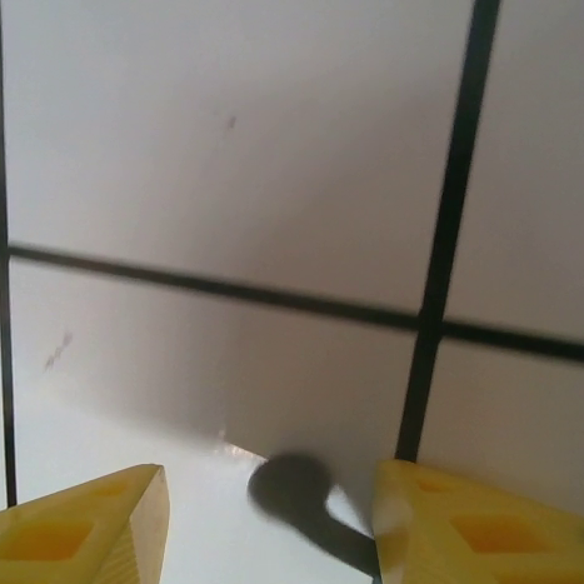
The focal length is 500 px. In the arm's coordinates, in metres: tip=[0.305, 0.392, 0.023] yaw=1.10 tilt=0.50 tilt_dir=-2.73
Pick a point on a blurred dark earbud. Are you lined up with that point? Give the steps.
Blurred dark earbud: pixel (293, 488)
Spot straight below the gripper: (286, 465)
Offset right in the picture ≈ 0.001 m
Offset up in the picture ≈ -0.005 m
Picture right, in the arm's axes = (cos(yaw), sin(yaw)) = (cos(1.10), sin(1.10)) = (0.454, 0.891)
Picture up, in the arm's axes = (-sin(yaw), cos(yaw)) = (-0.891, 0.454)
Move = offset right × picture right + offset up × picture up = 0.001 × (0.454, 0.891) + (-0.005) × (-0.891, 0.454) = (0.005, -0.001) m
Target = tip + move = (0.305, 0.392) + (0.005, -0.001) = (0.310, 0.391) m
Distance to move = √(0.005² + (-0.001)²) = 0.005 m
Lined up (within 0.02 m)? 0.005 < 0.02, so yes
